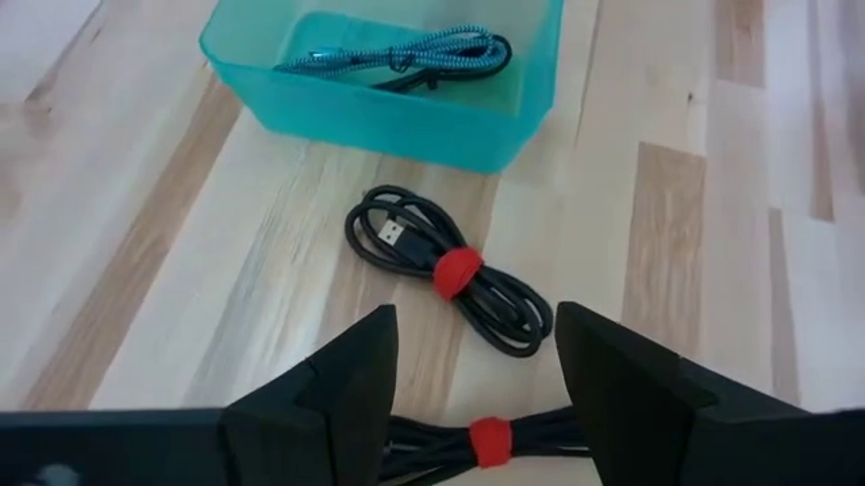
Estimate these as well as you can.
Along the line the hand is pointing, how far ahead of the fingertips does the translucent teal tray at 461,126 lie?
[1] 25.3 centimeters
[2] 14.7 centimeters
[2]
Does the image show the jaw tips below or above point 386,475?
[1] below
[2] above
[2]
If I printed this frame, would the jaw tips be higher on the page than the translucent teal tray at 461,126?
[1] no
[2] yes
[1]
